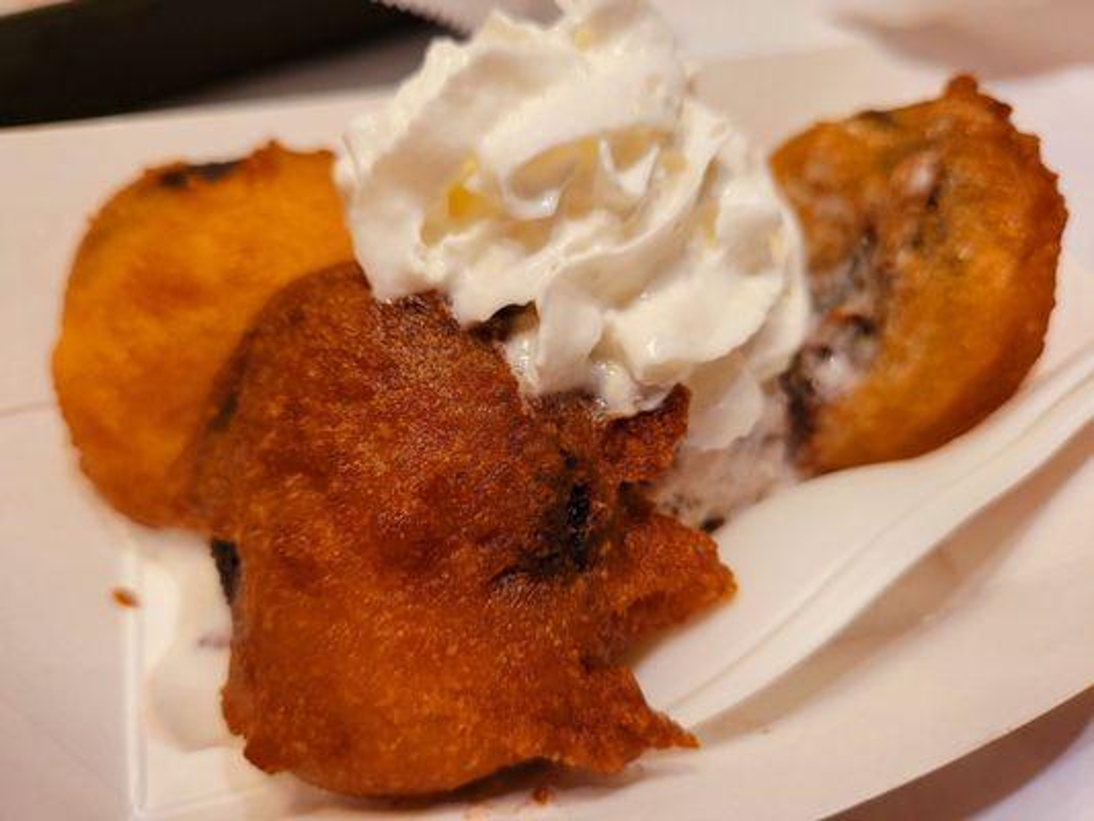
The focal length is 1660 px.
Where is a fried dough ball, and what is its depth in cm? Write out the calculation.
Pixel: (432, 553)
Edges: (243, 343), (624, 762)
Span in the image = sqrt((624 - 243)^2 + (762 - 343)^2) = 566 px
Actual span: about 6.2 cm
Depth = focal length * actual span / span in the image = 1660 * 6.2 / 566 = 18.2 cm
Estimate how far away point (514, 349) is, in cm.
19.0
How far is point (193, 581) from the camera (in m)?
0.215
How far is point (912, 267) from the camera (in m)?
0.206
